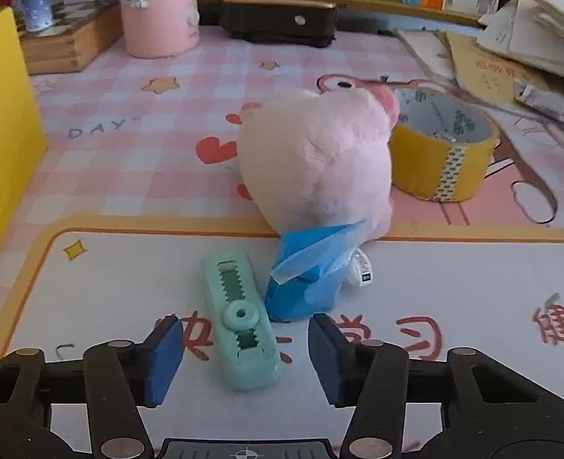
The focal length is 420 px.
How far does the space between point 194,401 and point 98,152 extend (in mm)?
204

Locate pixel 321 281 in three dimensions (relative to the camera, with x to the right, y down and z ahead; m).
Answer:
(0.016, 0.022, 0.176)

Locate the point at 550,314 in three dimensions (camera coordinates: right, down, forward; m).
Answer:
(0.153, 0.048, 0.201)

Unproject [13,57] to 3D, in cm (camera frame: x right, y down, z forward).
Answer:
(-17.8, -11.6, 22.5)

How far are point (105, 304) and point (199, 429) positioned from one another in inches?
3.20

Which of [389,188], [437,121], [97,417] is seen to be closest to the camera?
[97,417]

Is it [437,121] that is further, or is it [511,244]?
[437,121]

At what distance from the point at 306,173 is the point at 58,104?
285 mm

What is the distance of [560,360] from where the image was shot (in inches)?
7.11

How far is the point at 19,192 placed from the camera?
0.244 metres

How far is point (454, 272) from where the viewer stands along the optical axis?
8.73 inches

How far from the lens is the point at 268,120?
0.676 feet

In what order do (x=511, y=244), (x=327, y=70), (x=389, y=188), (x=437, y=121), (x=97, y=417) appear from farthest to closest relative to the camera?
(x=327, y=70)
(x=437, y=121)
(x=511, y=244)
(x=389, y=188)
(x=97, y=417)

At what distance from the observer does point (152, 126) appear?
31.2 cm

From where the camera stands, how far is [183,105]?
339 millimetres

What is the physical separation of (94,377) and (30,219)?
7.83 inches

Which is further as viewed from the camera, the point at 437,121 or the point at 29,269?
the point at 437,121

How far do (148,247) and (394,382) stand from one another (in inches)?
6.81

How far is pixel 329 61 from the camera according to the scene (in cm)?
41.8

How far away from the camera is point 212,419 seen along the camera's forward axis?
0.524ft

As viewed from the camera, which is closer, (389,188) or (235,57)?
(389,188)

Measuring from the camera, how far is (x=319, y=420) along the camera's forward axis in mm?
162

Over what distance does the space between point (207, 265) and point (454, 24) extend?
0.498m
